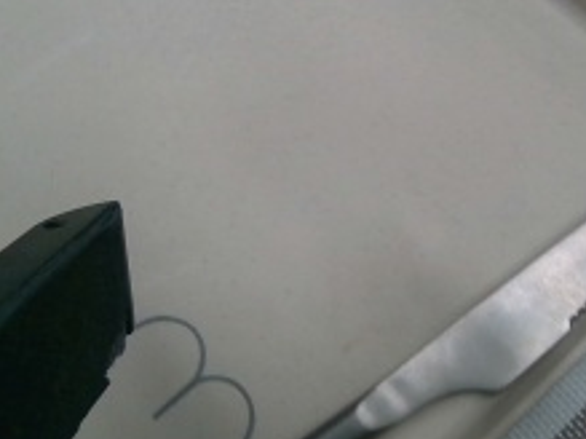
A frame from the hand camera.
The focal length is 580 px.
Which is at a greater distance from the camera, the tray near (250, 70) or the knife near (531, 314)?
=> the tray
What's the camera depth reading for pixel (108, 148) in cm?
=> ~19.3 centimeters
How far does pixel (60, 113) lie from the point of view of this shot in cm?
=> ~19.9 centimeters
What's the 3D distance the knife near (531, 314) to the tray near (250, 70) in cm?
=> ~11.5 centimeters
Find the distance between pixel (108, 148) and pixel (236, 386). I need it in cm.
=> ~8.6 centimeters
